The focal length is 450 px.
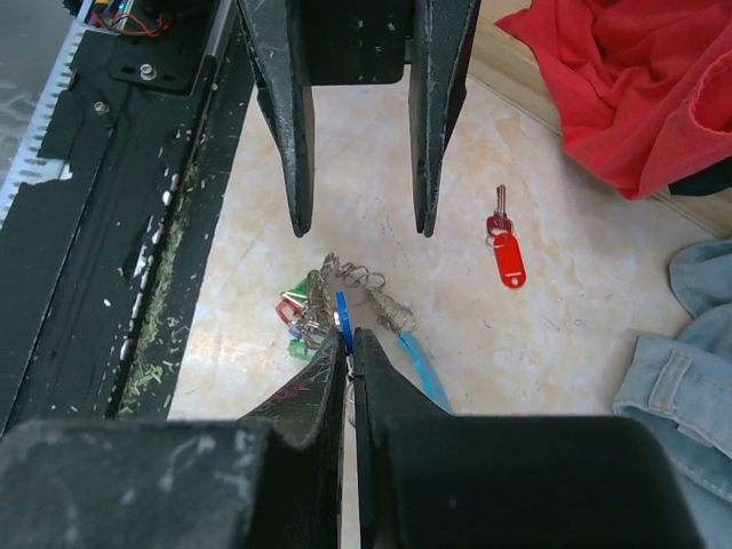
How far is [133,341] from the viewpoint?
13.30 inches

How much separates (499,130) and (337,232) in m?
0.18

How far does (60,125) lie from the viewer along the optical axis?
36.8cm

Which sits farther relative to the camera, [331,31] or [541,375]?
[541,375]

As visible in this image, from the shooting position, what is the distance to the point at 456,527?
3.2 centimetres

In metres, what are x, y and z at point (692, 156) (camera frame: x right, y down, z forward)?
(0.193, -0.072, 0.262)

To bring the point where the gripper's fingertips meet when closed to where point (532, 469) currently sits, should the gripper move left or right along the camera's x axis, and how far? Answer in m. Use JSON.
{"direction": "right", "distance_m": 0.016}

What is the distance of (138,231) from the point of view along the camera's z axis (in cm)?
35.6

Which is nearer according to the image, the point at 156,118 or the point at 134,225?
the point at 134,225

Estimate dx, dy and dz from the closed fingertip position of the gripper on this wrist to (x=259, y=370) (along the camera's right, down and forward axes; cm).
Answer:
(-7.7, 4.9, 18.8)

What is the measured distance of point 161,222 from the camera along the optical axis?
0.36 metres

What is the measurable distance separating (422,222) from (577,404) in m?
0.28

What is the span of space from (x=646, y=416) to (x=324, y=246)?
27.4 centimetres

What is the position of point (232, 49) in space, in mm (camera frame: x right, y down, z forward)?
(-127, -218, 424)

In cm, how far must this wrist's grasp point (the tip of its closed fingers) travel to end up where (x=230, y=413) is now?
21.6

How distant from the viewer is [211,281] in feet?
1.15

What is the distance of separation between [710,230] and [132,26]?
0.56 m

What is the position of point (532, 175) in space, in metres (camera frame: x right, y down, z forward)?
(0.153, -0.094, 0.410)

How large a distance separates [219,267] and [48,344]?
132 mm

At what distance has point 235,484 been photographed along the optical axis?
1.21 inches

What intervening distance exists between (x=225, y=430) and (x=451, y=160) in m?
0.40

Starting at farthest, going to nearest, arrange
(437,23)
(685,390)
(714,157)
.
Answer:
(685,390) > (714,157) > (437,23)

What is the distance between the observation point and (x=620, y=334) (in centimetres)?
37.6

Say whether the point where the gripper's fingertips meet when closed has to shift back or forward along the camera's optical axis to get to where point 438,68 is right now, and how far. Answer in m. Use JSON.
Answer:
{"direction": "back", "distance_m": 0.018}

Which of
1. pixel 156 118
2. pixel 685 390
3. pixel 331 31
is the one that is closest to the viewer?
pixel 331 31

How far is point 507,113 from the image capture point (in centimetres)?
42.6

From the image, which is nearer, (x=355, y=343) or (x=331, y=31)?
(x=355, y=343)
